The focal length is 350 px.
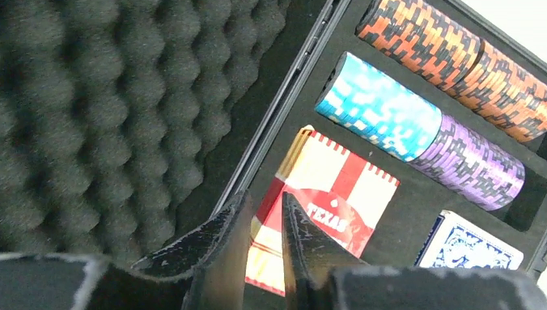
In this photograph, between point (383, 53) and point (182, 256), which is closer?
point (182, 256)

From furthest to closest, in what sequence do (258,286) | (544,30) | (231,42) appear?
(544,30) → (258,286) → (231,42)

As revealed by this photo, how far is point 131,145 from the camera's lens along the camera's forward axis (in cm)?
16.1

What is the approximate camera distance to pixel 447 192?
8.73 inches

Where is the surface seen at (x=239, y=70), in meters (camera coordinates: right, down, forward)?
(-0.019, -0.047, 0.192)

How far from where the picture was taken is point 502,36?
0.22 m

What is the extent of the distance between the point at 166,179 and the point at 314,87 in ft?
0.32

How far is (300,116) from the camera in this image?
206 mm

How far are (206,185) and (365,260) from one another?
108mm

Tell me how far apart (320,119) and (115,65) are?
116 mm

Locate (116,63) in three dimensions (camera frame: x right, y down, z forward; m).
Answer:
(-0.060, -0.035, 0.135)

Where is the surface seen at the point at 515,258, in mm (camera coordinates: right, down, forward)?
(161, 69, 226)

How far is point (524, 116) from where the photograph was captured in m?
0.21

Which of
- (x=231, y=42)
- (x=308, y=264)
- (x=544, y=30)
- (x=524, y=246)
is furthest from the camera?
(x=544, y=30)

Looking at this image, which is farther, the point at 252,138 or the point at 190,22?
the point at 252,138

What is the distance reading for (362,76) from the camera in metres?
0.19

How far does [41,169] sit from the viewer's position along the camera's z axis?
132mm

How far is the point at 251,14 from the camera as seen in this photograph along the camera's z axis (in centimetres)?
18.7

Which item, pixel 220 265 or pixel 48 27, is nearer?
pixel 220 265

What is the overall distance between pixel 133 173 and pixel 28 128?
0.172ft

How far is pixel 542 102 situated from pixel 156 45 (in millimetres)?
225

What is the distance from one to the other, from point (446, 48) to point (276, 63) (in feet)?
0.32

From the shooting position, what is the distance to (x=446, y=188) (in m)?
0.22
